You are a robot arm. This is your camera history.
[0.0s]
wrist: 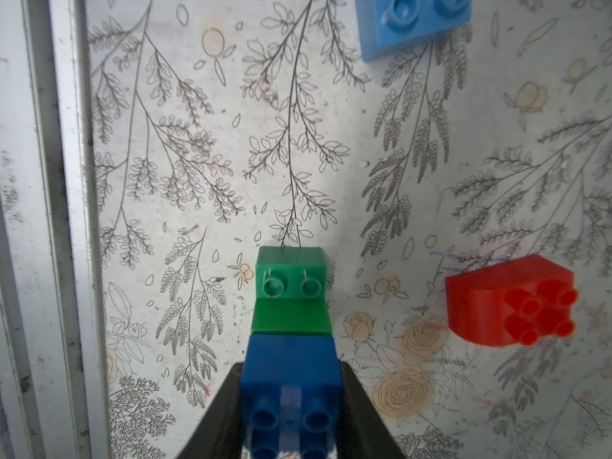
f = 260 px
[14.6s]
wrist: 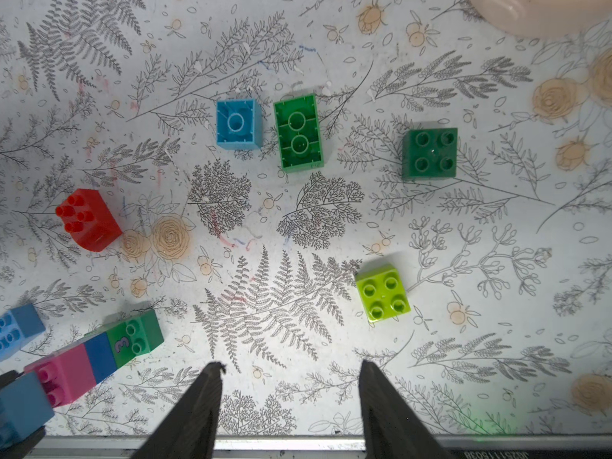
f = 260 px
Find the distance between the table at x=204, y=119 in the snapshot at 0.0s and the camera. Somewhere near 4.2 in.
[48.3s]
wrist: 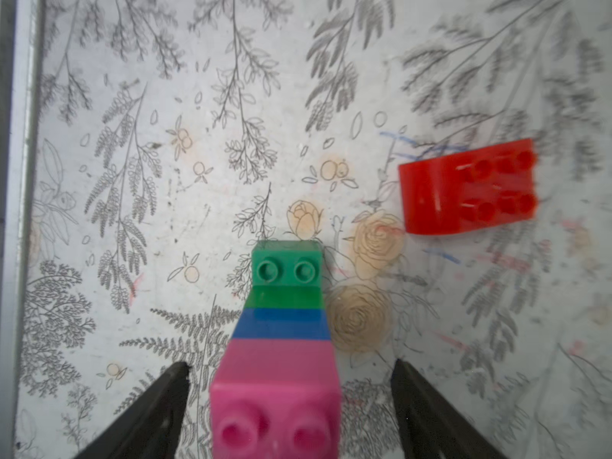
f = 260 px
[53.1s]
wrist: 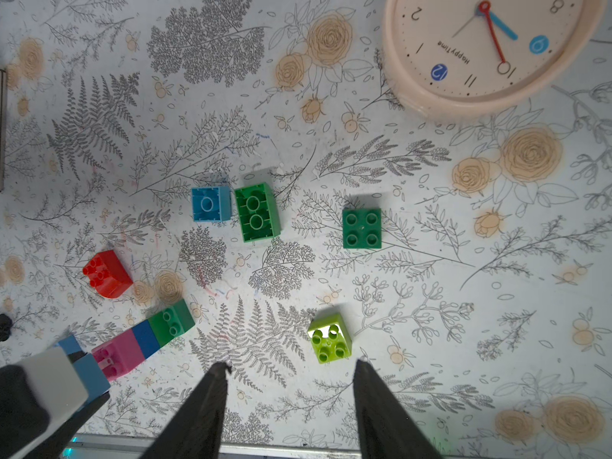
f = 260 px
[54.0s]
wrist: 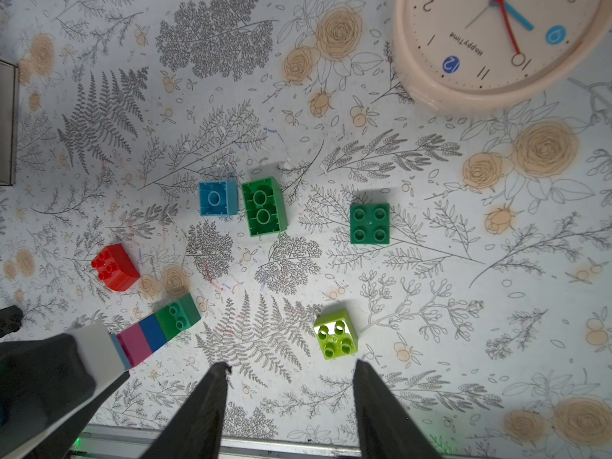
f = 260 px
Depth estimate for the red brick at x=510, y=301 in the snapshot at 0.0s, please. 4.9 in or so.
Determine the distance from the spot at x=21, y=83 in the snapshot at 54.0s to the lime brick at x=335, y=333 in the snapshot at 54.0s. roughly 19.1 in
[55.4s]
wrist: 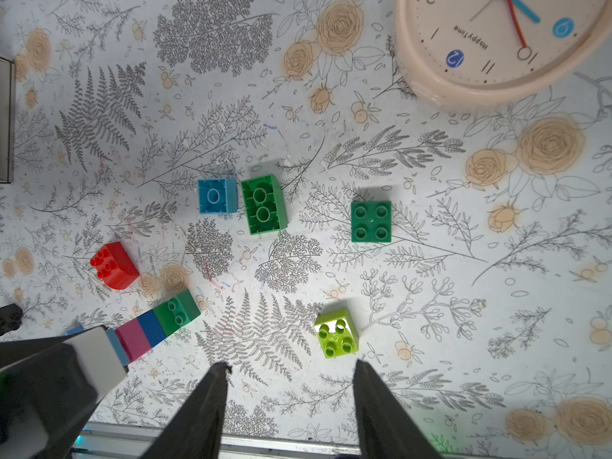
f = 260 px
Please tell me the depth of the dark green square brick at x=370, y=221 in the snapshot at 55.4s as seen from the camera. The depth is 8.4 in.
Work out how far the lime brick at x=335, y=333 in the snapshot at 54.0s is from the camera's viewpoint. I'd say 9.1 in.
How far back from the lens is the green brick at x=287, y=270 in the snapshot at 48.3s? Close to 4.4 in.
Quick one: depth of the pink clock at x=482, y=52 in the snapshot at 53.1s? Approximately 7.2 in.
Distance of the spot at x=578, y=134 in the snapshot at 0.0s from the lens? I'd estimate 4.9 in.
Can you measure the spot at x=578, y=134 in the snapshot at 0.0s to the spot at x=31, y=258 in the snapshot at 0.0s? They're about 10.4 in apart.
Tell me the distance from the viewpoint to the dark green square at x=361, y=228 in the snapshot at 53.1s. About 8.6 in from the camera.
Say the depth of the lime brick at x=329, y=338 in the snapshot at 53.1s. It's roughly 9.1 in from the lens.
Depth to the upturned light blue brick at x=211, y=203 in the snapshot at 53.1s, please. About 9.8 in.
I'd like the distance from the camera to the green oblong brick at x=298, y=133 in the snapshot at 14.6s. Depth: 7.7 in.
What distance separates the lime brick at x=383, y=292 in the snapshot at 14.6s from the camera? Estimated at 7.7 in.
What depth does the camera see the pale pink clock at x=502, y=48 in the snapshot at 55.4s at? I'd estimate 6.9 in.
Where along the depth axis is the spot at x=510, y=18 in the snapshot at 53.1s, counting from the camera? 7.0 in from the camera.
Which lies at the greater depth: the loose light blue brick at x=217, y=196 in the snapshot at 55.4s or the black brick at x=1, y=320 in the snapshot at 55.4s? My answer is the black brick.
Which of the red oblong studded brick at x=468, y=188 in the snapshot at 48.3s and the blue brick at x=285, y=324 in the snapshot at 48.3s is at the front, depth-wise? The blue brick is nearer the lens.
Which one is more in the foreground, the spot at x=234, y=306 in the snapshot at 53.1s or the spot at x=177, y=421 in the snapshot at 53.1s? The spot at x=177, y=421 in the snapshot at 53.1s is in front.
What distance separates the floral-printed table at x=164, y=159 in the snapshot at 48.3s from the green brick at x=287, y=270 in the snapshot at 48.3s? Best guess: 3.1 in.
